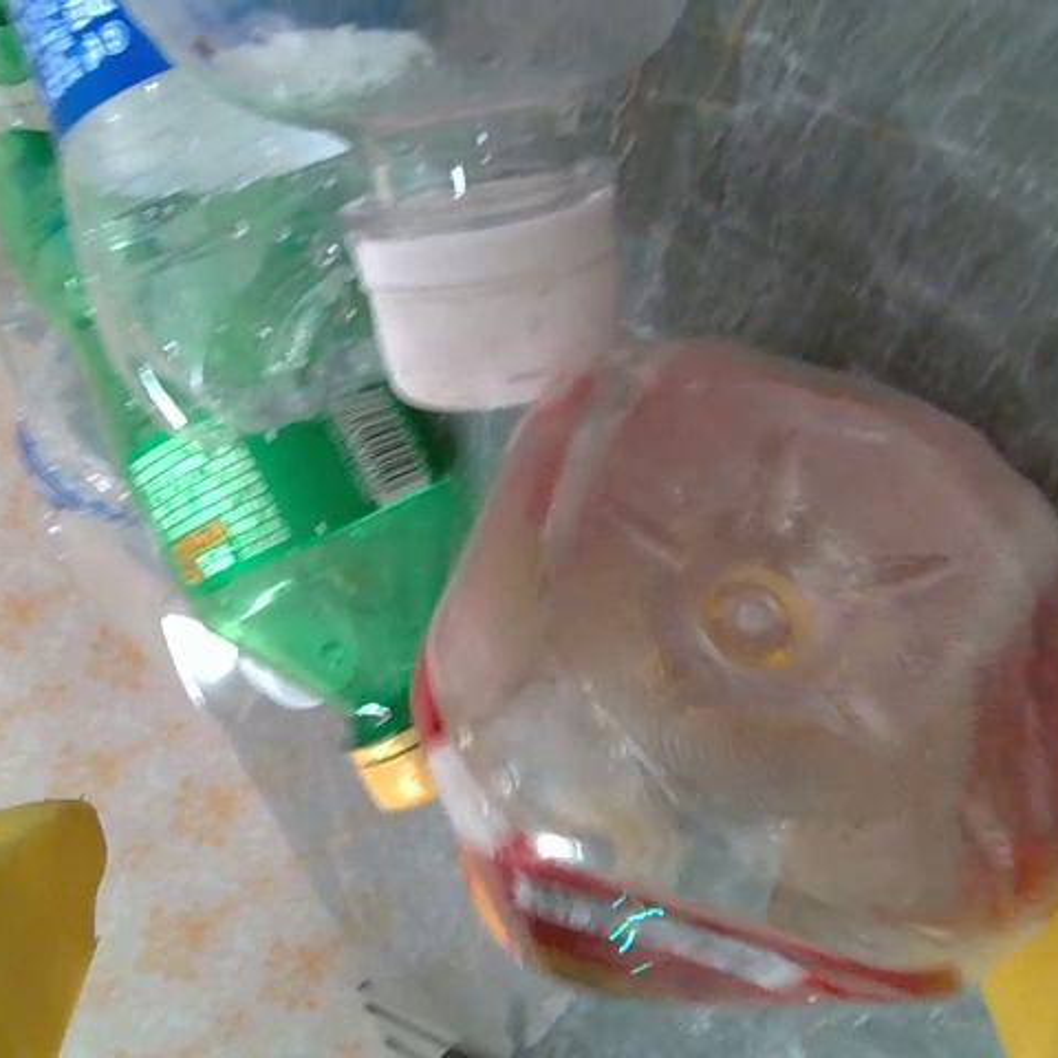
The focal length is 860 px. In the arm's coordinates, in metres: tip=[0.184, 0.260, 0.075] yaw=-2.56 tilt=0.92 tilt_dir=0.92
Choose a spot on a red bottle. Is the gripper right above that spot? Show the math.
Red bottle: at (748, 710)
Where the gripper would land: (853, 599)
Gap right in the picture ~ 0.014 m (measured in the arm's xy plane; from this camera angle, the point appears left of the landing spot)
Gap up in the picture ~ 0.028 m (measured in the arm's xy plane; from this camera angle, the point appears below the landing spot)
Picture right, in the arm's axes = (cos(yaw), sin(yaw)) = (cos(-2.56), sin(-2.56)) = (-0.836, -0.549)
Picture up, in the arm's axes = (-sin(yaw), cos(yaw)) = (0.549, -0.836)
Move = gap right * picture right + gap up * picture up = 0.014 * (-0.836, -0.549) + 0.028 * (0.549, -0.836) = (0.004, -0.031) m
New position = tip + move = (0.184, 0.260) + (0.004, -0.031) = (0.188, 0.229) m
Distance to move = sqrt(0.004**2 + (-0.031)**2) = 0.031 m
Lined up (within 0.02 m)? 0.031 >= 0.02, so no
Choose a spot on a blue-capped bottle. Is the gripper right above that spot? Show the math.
Blue-capped bottle: at (199, 199)
Where the gripper would land: (853, 599)
Gap right in the picture ~ -0.081 m
Gap up in the picture ~ 0.045 m
Picture right, in the arm's axes = (cos(yaw), sin(yaw)) = (cos(-2.56), sin(-2.56)) = (-0.836, -0.549)
Picture up, in the arm's axes = (-sin(yaw), cos(yaw)) = (0.549, -0.836)
Move = gap right * picture right + gap up * picture up = -0.081 * (-0.836, -0.549) + 0.045 * (0.549, -0.836) = (0.092, 0.007) m
New position = tip + move = (0.184, 0.260) + (0.092, 0.007) = (0.276, 0.267) m
Distance to move = sqrt(0.092**2 + 0.007**2) = 0.092 m
Lined up (within 0.02 m)? 0.092 >= 0.02, so no
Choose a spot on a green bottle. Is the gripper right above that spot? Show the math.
Green bottle: at (311, 534)
Where the gripper would land: (853, 599)
Gap right in the picture ~ -0.085 m
Gap up in the picture ~ -0.022 m (measured in the arm's xy plane; from this camera angle, the point appears above the landing spot)
Picture right, in the arm's axes = (cos(yaw), sin(yaw)) = (cos(-2.56), sin(-2.56)) = (-0.836, -0.549)
Picture up, in the arm's axes = (-sin(yaw), cos(yaw)) = (0.549, -0.836)
Move = gap right * picture right + gap up * picture up = -0.085 * (-0.836, -0.549) + (-0.022) * (0.549, -0.836) = (0.059, 0.065) m
New position = tip + move = (0.184, 0.260) + (0.059, 0.065) = (0.243, 0.325) m
Distance to move = sqrt(0.059**2 + 0.065**2) = 0.088 m
Lined up (within 0.02 m)? 0.088 >= 0.02, so no
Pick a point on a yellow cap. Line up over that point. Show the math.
Yellow cap: at (395, 776)
Where the gripper would land: (853, 599)
Gap right in the picture ~ -0.064 m
Gap up in the picture ~ -0.078 m
Picture right, in the arm's axes = (cos(yaw), sin(yaw)) = (cos(-2.56), sin(-2.56)) = (-0.836, -0.549)
Picture up, in the arm's axes = (-sin(yaw), cos(yaw)) = (0.549, -0.836)
Move = gap right * picture right + gap up * picture up = -0.064 * (-0.836, -0.549) + (-0.078) * (0.549, -0.836) = (0.011, 0.100) m
New position = tip + move = (0.184, 0.260) + (0.011, 0.100) = (0.195, 0.360) m
Distance to move = sqrt(0.011**2 + 0.100**2) = 0.101 m
Lined up before moving (within 0.02 m)? 0.101 >= 0.02, so no
